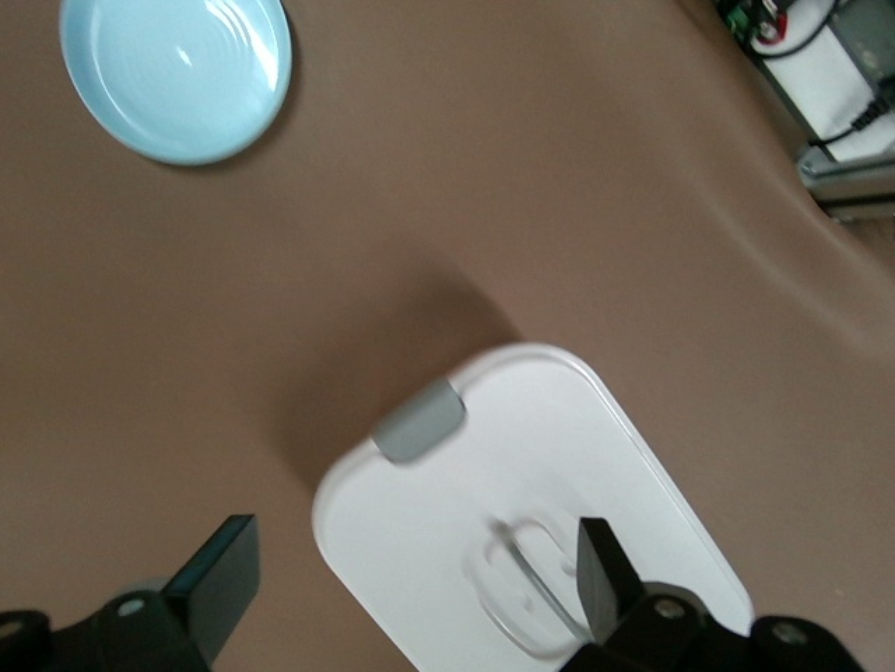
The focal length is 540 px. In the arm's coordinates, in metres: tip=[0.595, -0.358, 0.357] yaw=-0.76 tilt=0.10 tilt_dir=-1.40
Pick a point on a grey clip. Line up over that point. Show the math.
Grey clip: at (418, 422)
Going straight down, the gripper lands at: (412, 352)
Error right in the image ~ 0.003 m
Error up in the image ~ -0.022 m
Image right, in the arm's axes = (cos(yaw), sin(yaw)) = (cos(-0.76), sin(-0.76)) = (0.725, -0.689)
Image up, in the arm's axes = (-sin(yaw), cos(yaw)) = (0.689, 0.725)
Move = error right * image right + error up * image up = 0.003 * (0.725, -0.689) + (-0.022) * (0.689, 0.725) = (-0.013, -0.018) m
Target = tip + move = (0.595, -0.358) + (-0.013, -0.018) = (0.582, -0.376) m
Distance to move = sqrt((-0.013)**2 + (-0.018)**2) = 0.022 m
Lined up before the move (within 0.02 m)? 0.022 >= 0.02, so no
